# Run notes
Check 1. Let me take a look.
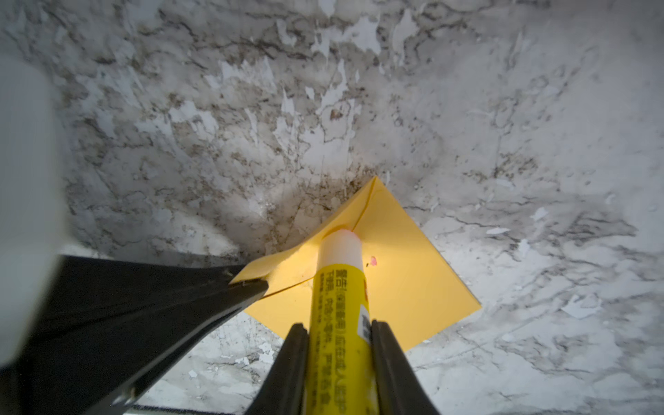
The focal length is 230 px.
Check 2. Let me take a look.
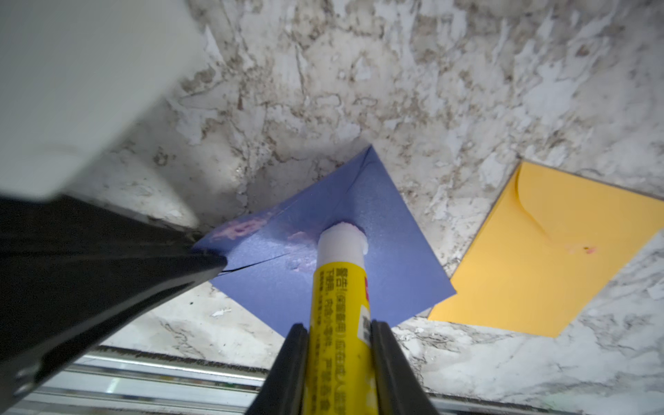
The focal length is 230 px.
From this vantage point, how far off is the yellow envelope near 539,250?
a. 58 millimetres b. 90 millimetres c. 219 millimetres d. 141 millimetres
d

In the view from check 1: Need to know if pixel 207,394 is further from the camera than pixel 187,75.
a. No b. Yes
b

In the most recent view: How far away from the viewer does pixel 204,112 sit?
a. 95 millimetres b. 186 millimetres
a

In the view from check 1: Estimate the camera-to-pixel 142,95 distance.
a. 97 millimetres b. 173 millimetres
a

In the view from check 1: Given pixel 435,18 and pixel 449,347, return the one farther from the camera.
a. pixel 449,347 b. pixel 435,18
a

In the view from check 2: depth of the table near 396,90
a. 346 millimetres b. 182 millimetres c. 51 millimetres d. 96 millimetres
d

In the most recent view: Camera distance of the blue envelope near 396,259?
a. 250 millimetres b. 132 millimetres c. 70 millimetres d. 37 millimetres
b

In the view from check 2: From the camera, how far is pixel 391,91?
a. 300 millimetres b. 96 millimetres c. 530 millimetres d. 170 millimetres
b

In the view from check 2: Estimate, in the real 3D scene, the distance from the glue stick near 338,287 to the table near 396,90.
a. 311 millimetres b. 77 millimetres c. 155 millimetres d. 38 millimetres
b

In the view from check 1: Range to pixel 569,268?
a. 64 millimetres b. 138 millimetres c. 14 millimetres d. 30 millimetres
b

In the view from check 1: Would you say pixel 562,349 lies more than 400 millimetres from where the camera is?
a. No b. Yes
a

